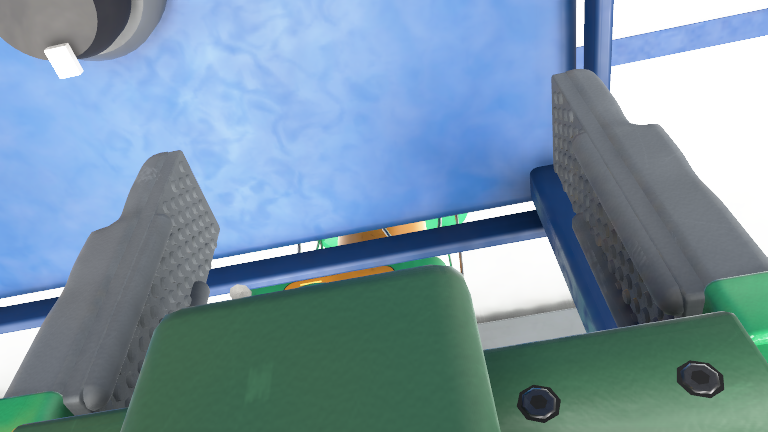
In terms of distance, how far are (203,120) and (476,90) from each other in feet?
0.832

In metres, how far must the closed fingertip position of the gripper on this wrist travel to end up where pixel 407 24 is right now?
0.375

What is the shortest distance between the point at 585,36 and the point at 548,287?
60.65 inches

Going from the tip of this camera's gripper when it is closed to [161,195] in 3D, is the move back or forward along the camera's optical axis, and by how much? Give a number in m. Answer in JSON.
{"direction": "back", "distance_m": 0.020}

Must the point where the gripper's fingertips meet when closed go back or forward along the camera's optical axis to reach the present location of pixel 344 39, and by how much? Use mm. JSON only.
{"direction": "forward", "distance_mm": 349}

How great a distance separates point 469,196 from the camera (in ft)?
2.023

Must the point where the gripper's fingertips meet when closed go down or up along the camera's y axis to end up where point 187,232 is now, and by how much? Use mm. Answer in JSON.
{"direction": "down", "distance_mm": 20}

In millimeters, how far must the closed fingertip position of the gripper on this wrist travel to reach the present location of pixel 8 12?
368

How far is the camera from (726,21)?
141.0 centimetres

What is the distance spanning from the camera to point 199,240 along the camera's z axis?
0.154 metres

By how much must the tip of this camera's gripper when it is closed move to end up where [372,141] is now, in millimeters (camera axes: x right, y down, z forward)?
(-8, -56, 413)

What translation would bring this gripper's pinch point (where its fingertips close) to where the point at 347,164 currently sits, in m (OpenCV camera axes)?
(-0.033, -0.035, 0.428)

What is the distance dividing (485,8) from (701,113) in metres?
1.317

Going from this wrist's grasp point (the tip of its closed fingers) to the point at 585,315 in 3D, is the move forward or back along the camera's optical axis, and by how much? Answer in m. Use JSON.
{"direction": "forward", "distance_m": 0.309}

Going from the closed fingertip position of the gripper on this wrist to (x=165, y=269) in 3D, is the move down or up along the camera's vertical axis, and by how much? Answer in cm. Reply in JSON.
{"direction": "down", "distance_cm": 2.8}

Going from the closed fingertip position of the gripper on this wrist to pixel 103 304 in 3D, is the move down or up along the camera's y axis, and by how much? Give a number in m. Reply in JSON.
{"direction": "down", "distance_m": 0.032}

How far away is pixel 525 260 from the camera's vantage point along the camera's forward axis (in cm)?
187.0

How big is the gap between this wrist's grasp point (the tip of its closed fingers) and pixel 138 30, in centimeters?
38.1

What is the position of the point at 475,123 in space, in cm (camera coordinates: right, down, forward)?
(8.7, -8.8, 56.3)

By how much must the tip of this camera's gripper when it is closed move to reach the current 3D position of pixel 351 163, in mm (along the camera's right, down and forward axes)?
(-29, -36, 427)
